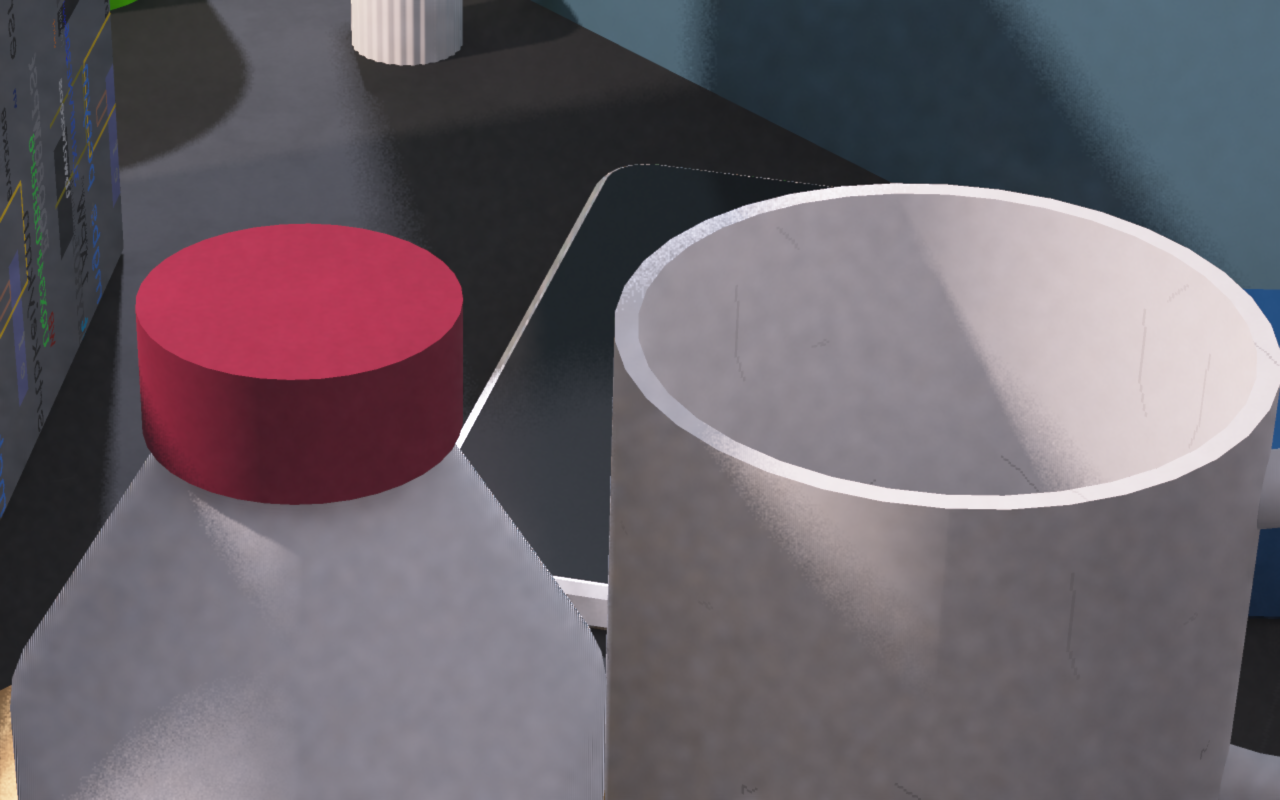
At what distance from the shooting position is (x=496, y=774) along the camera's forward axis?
12.39 inches

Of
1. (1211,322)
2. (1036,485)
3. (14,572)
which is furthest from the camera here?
(14,572)

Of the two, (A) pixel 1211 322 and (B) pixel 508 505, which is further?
(B) pixel 508 505

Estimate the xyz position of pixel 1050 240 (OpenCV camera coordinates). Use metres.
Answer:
(0.056, -0.022, 0.462)

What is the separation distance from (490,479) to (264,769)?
0.751ft

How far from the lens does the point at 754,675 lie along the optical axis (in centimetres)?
41.4

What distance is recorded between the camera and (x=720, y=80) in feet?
2.226

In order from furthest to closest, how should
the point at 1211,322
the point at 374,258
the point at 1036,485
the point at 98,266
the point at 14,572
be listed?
the point at 98,266, the point at 14,572, the point at 1036,485, the point at 1211,322, the point at 374,258

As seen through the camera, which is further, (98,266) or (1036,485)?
(98,266)

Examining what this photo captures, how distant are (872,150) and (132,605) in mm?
355

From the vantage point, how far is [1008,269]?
467 millimetres

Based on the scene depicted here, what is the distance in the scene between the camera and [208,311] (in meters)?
0.309

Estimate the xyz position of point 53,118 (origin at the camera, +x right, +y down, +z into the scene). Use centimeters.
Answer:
(-9.6, -4.6, 55.4)

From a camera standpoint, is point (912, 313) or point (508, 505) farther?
point (508, 505)

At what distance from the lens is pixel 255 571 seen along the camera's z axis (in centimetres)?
30.8

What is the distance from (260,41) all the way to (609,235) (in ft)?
0.403

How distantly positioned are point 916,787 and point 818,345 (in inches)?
3.19

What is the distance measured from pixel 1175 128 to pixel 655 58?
0.140m

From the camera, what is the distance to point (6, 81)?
522mm

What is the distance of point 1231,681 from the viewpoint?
435mm

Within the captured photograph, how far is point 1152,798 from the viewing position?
426 mm

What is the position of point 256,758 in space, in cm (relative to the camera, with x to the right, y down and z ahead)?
(-3.5, 3.3, 30.8)

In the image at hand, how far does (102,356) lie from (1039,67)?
174 millimetres
